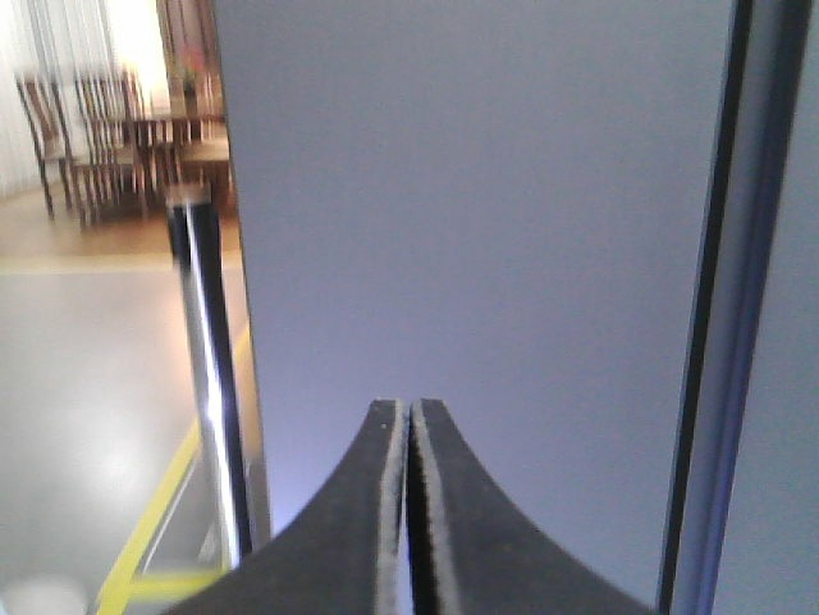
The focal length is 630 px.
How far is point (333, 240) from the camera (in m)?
0.518
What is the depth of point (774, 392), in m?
0.565
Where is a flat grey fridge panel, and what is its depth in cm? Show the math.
Position in the image: (486, 218)
Edges: (250, 301), (691, 301)
Size in pixels = 691 - 250 = 441 px
Actual size ≈ 37.4 cm
Depth = focal length × actual size / size in pixels = 630 × 37.4 / 441 = 53.4 cm
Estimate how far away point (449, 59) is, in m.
0.476
